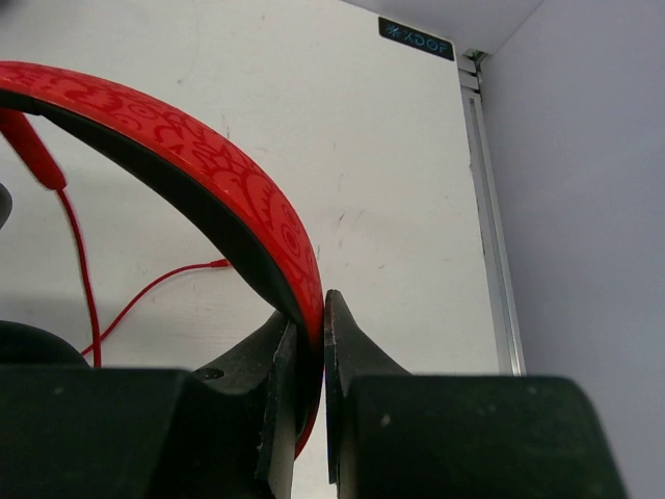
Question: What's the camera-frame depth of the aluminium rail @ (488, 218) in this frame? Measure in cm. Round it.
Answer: Close to 47 cm.

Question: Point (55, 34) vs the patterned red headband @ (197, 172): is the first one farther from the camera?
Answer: yes

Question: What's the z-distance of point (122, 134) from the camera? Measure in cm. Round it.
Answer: 9 cm.

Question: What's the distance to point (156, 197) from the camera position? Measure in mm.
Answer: About 330 mm.

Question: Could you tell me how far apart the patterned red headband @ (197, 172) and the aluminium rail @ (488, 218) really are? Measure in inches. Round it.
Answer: About 17 in, straight-line.

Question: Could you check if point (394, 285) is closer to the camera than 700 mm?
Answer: yes

